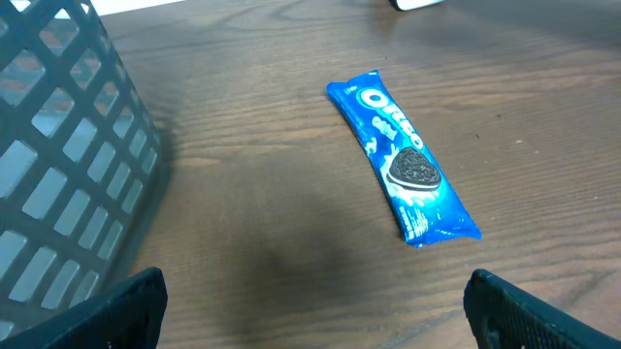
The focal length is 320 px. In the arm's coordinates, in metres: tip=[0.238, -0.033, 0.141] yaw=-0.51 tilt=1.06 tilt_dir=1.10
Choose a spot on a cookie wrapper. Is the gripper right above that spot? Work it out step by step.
Cookie wrapper: pixel (434, 219)
Spot straight below the gripper: (325, 346)
Error right in the picture ≈ 0.085 m
Error up in the picture ≈ 0.083 m
Picture right, in the arm's axes = (cos(yaw), sin(yaw)) = (cos(-0.51), sin(-0.51)) = (0.873, -0.488)
Picture up, in the arm's axes = (-sin(yaw), cos(yaw)) = (0.488, 0.873)
Move = error right × picture right + error up × picture up = 0.085 × (0.873, -0.488) + 0.083 × (0.488, 0.873) = (0.115, 0.031) m
Target = tip + move = (0.238, -0.033) + (0.115, 0.031) = (0.353, -0.002) m
Length of the move = √(0.115² + 0.031²) = 0.119 m
Lined up (within 0.02 m)? 0.119 ≥ 0.02, so no
